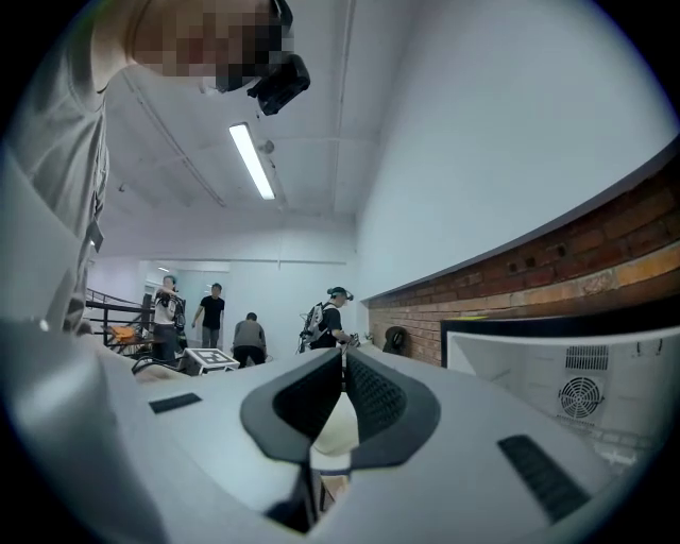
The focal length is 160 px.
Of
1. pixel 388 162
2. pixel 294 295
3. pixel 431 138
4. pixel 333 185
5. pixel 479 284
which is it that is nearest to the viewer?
pixel 479 284

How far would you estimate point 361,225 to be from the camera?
8.139 ft

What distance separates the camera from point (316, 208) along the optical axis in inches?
119.59

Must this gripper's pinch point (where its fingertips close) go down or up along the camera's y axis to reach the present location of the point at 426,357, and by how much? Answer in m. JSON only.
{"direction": "down", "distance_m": 0.517}

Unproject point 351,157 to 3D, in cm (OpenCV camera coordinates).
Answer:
(9.8, -144.2, 179.5)

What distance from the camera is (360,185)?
2274 millimetres

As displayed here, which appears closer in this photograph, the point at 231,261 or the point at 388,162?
the point at 388,162

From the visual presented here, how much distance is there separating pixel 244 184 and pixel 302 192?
3.541 feet

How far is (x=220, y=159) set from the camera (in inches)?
71.27

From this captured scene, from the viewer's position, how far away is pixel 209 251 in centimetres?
273.3

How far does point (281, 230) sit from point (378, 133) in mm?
2308

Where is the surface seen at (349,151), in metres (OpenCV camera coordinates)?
(0.068, -1.467, 1.701)

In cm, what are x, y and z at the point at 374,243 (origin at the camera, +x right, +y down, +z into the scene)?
(35.3, -31.0, 178.9)

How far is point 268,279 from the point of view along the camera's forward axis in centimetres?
275.1

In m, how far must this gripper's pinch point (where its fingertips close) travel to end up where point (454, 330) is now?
0.247

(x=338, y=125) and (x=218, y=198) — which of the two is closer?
(x=338, y=125)

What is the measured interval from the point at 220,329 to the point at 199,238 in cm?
199.7

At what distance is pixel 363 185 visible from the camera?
2260mm

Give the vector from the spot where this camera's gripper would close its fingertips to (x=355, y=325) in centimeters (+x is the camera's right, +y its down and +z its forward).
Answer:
(20.5, 85.2, 247.3)

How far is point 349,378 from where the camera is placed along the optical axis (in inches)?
3.83

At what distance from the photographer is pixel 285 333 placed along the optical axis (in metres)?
2.595

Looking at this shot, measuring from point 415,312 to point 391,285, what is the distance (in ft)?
0.965

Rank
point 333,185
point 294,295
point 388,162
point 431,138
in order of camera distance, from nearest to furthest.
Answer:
point 431,138
point 388,162
point 333,185
point 294,295

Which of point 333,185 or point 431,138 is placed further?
point 333,185

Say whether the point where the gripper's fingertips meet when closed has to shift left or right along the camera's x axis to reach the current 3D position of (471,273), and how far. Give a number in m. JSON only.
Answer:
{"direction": "right", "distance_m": 0.590}

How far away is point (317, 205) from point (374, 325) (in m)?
2.375

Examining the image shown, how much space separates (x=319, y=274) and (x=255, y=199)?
2.043 m
